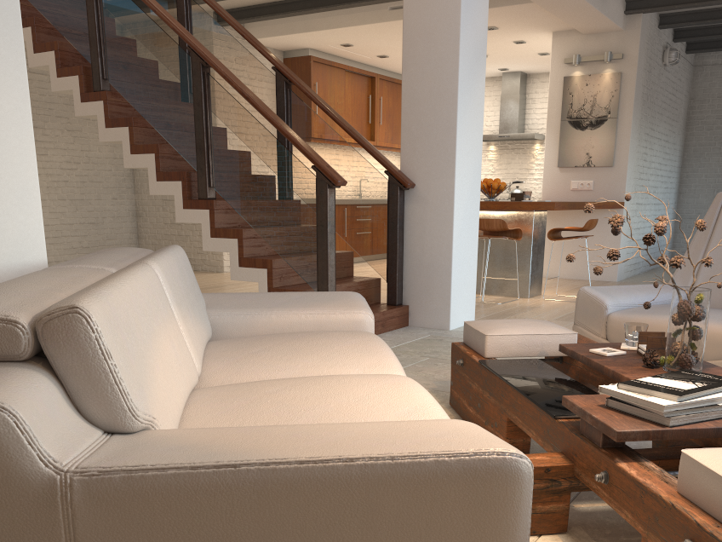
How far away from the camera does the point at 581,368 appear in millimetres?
3062

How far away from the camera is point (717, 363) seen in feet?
10.4

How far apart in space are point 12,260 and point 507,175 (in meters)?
10.6

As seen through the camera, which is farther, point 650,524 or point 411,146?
point 411,146

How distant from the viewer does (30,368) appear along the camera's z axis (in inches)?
52.5

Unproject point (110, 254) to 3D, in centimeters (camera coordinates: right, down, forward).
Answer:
(-88, -5, 268)

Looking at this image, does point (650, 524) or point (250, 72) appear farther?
point (250, 72)

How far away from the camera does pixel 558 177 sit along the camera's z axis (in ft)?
30.3

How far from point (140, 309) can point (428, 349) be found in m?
3.17

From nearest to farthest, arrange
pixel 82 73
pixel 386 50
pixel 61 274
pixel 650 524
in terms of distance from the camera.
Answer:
pixel 650 524
pixel 61 274
pixel 82 73
pixel 386 50

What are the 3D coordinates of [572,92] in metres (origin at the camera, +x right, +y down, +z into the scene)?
(2.46, -2.03, 9.08)

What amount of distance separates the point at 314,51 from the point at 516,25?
9.21 ft

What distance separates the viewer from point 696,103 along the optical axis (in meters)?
11.5

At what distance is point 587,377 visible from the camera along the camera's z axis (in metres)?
3.00

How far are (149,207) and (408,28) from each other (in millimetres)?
5789

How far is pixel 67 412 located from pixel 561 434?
4.58 feet

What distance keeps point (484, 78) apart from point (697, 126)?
7.12m

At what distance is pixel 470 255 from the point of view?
18.7 ft

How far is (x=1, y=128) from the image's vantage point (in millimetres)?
2531

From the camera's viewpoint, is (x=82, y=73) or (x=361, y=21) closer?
(x=82, y=73)

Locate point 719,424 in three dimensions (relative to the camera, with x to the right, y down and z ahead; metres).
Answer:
(0.92, 0.39, 1.85)

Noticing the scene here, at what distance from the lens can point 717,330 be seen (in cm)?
317

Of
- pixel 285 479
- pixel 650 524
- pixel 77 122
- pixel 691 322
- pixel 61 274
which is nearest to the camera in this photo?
pixel 285 479
